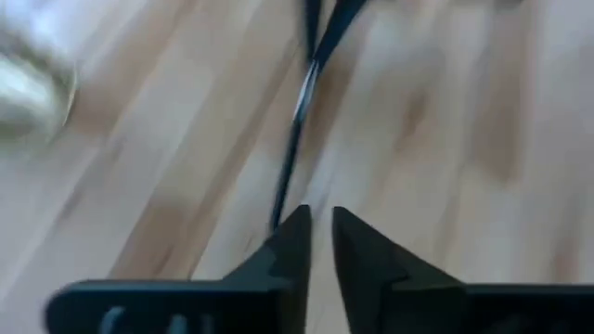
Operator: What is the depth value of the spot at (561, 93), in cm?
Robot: 22.9 cm
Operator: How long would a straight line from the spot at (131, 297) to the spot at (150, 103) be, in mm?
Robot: 193 mm
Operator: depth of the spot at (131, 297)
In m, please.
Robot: 0.034 m
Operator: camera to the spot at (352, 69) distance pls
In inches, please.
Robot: 8.7 in
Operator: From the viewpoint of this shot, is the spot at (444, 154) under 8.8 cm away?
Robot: No
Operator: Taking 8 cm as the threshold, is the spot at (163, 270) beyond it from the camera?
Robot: Yes
